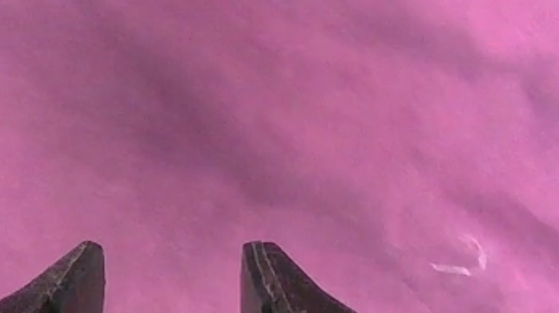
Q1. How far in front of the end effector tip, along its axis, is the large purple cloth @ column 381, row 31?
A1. 3.2 centimeters

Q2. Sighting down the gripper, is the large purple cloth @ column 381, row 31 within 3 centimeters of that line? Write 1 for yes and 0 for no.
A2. 0

